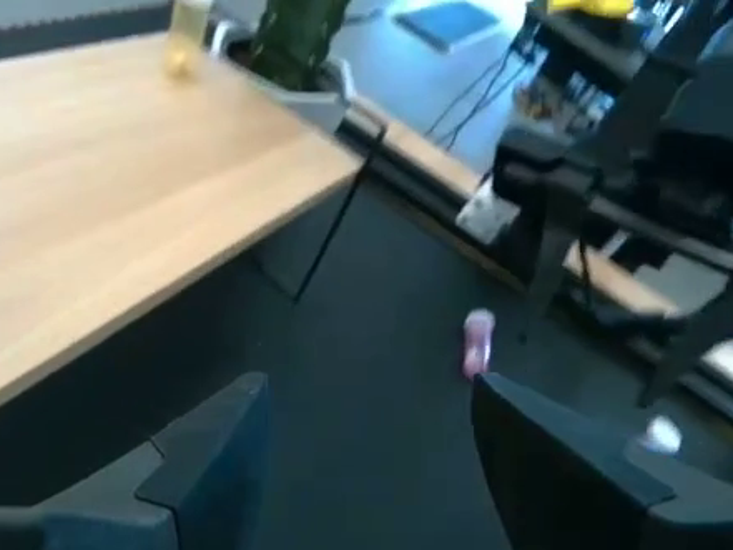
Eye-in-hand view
As shown by the wrist cam, the gripper reaches the cactus located at (283,67) in aim by moving up.
Aligning the TCP with the pink bottle located at (477,326) requires a shift to the right.
In the pointing direction, the distance still to close between the jaws and the pink bottle located at (477,326) is 39 cm.
The axial distance from the jaws to the cactus located at (283,67) is 41 cm.
